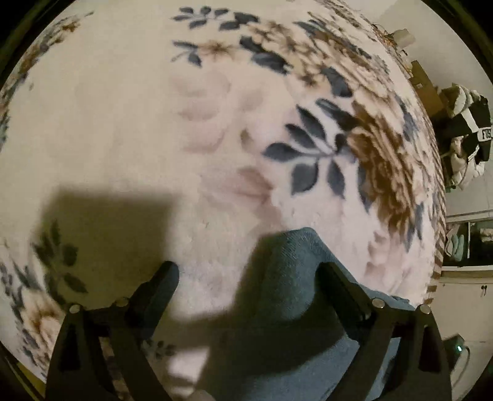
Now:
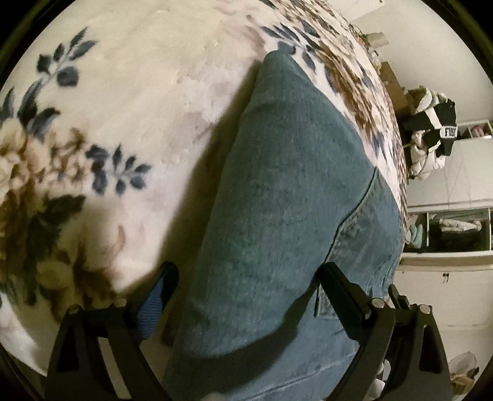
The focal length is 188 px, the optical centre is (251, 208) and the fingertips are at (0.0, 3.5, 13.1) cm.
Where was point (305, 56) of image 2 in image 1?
[331, 174]
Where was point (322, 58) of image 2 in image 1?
[356, 146]
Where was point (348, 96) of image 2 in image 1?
[386, 193]
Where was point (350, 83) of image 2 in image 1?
[391, 159]
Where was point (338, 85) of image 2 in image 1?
[373, 188]
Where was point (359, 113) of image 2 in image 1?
[395, 209]
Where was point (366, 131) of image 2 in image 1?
[399, 230]
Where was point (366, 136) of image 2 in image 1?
[398, 239]
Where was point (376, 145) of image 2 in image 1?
[411, 235]
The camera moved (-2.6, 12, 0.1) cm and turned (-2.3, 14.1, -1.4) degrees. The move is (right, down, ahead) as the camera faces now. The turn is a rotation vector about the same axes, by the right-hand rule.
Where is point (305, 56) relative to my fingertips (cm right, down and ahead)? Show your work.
Same point in image 1: (331, 174)
Lens distortion: too large to triangulate
Depth by eye ≈ 13.4 cm
Right of the camera ≈ 5.3 cm
Down from the camera ≈ -14.9 cm
Offset = (right, down, depth) - fingertips = (5.3, -14.9, 13.4) - (0.0, 3.5, 13.1) = (5.3, -18.4, 0.3) cm
Between the fingers? no
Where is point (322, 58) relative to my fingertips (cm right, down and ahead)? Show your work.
Same point in image 1: (356, 146)
Lens distortion: too large to triangulate
Depth by eye ≈ 15.6 cm
Right of the camera ≈ 8.3 cm
Down from the camera ≈ -17.6 cm
Offset = (right, down, depth) - fingertips = (8.3, -17.6, 15.6) - (0.0, 3.5, 13.1) = (8.3, -21.1, 2.5) cm
Between the fingers? no
